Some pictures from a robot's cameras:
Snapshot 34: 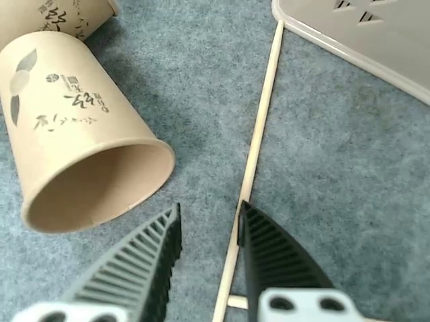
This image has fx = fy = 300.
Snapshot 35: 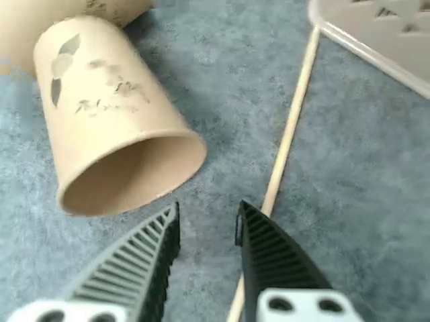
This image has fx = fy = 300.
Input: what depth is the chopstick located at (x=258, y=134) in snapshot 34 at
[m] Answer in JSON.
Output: {"estimate_m": 0.157}
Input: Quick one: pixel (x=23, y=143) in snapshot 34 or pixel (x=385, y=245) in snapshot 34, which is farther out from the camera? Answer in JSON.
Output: {"estimate": "pixel (x=385, y=245) in snapshot 34"}
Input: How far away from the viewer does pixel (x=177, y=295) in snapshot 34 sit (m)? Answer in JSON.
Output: {"estimate_m": 0.150}
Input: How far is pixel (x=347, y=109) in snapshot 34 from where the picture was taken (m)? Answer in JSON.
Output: {"estimate_m": 0.158}
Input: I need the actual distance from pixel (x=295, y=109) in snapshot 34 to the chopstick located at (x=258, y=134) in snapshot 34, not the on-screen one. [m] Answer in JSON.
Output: {"estimate_m": 0.024}
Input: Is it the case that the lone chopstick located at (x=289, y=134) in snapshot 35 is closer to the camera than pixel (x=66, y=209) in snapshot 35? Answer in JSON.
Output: {"estimate": false}
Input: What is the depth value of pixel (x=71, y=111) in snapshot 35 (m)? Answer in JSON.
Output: {"estimate_m": 0.115}
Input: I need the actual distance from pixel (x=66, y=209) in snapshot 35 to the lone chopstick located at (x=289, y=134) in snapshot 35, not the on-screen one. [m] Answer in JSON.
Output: {"estimate_m": 0.109}
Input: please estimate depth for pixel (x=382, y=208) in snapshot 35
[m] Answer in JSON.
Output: {"estimate_m": 0.153}
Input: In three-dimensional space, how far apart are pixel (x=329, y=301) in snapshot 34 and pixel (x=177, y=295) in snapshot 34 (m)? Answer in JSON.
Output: {"estimate_m": 0.094}
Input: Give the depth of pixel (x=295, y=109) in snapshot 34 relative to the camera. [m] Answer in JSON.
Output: {"estimate_m": 0.159}
